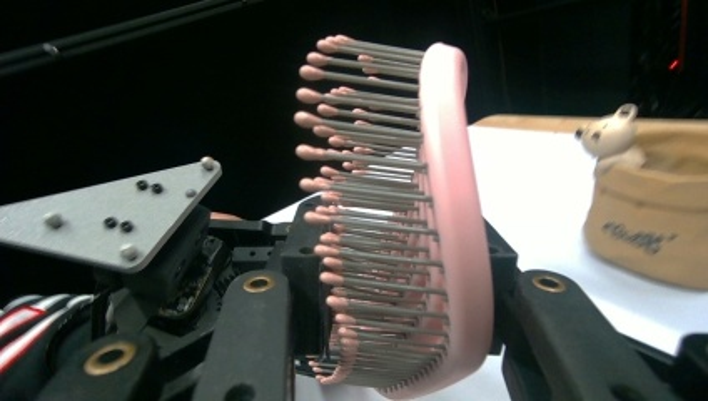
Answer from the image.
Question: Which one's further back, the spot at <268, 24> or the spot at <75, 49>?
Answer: The spot at <268, 24> is more distant.

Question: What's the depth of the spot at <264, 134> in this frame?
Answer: That's 114.6 cm.

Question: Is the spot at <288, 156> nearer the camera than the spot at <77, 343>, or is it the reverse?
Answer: The spot at <77, 343> is closer.

